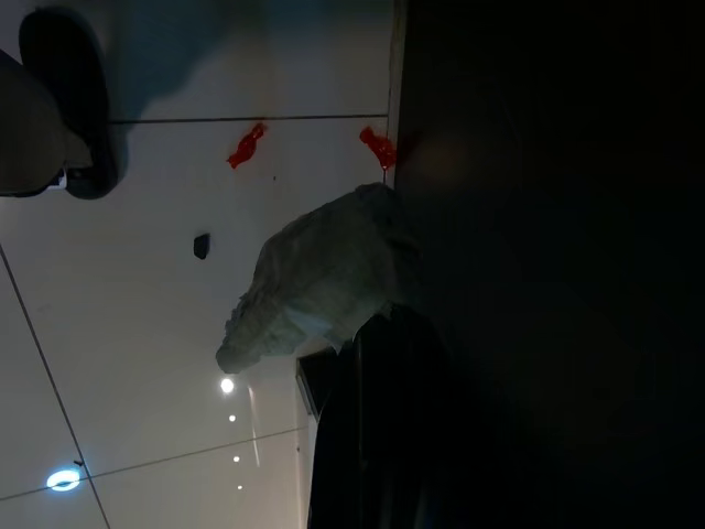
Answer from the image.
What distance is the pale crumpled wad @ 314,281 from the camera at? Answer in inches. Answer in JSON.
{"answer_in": 5.5}

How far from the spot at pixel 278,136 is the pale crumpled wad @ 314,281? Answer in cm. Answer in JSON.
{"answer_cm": 48.5}

